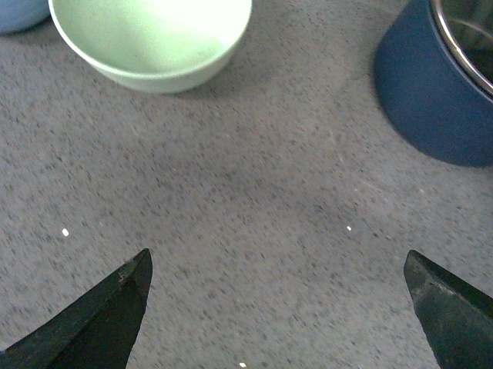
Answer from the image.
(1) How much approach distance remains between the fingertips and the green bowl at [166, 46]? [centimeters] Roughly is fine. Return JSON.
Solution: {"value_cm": 21}
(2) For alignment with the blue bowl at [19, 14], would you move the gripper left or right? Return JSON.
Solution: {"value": "left"}
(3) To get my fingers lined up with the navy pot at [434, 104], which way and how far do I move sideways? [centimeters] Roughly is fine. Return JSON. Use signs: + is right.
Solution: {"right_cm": 13}
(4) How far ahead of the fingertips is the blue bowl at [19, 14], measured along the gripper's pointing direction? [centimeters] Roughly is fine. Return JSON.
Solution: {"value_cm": 18}
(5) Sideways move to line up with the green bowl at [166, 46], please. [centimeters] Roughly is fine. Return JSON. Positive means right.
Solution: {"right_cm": -8}
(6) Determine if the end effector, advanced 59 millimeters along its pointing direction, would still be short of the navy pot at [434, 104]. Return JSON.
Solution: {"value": true}
